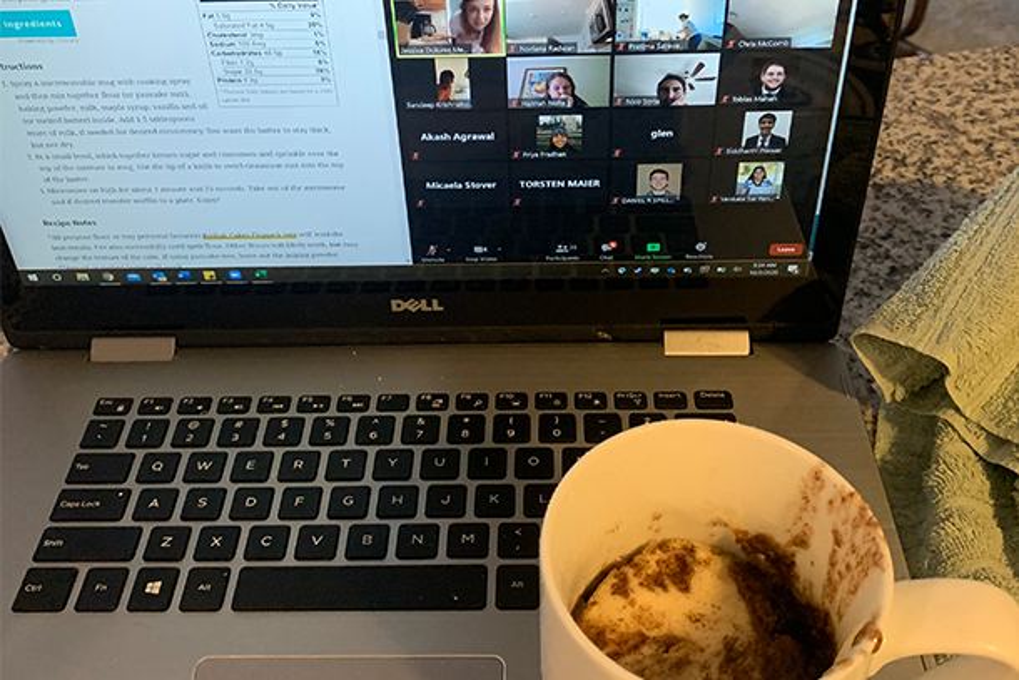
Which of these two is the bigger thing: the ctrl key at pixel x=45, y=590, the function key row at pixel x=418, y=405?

function key row

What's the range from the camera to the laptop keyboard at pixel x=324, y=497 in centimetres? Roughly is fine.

45

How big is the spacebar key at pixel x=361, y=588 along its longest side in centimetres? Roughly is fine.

9

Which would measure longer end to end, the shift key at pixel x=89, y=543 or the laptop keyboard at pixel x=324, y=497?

laptop keyboard

